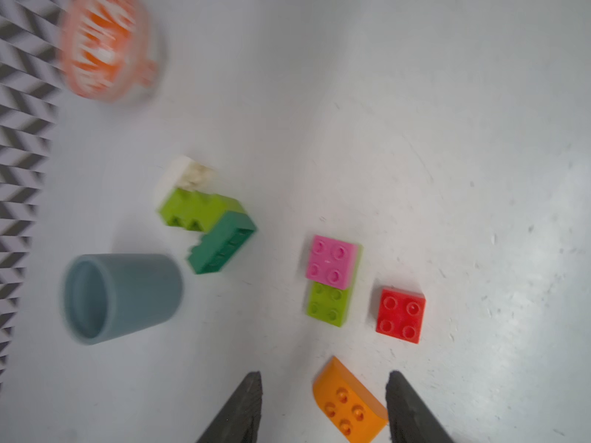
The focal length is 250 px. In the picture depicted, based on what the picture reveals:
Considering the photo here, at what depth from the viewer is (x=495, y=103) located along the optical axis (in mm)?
170

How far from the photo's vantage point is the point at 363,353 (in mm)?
192

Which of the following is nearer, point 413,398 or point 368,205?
point 413,398

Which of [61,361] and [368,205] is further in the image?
[61,361]

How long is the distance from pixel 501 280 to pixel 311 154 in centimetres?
17.0

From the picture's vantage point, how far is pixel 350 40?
0.706 feet

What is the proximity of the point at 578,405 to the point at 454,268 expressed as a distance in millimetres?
108

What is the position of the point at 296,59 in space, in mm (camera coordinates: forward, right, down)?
(235, 2, -138)

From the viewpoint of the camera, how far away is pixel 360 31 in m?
0.212

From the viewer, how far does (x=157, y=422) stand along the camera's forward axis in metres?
0.282

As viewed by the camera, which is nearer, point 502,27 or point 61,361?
point 502,27

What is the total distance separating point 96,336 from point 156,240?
0.350 feet

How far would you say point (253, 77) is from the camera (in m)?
0.254

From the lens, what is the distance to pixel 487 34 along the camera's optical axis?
0.174m

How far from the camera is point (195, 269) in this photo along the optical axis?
227mm

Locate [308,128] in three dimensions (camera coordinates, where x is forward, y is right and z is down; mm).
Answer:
(226, 14, -77)

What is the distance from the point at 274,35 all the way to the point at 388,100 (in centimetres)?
12.7
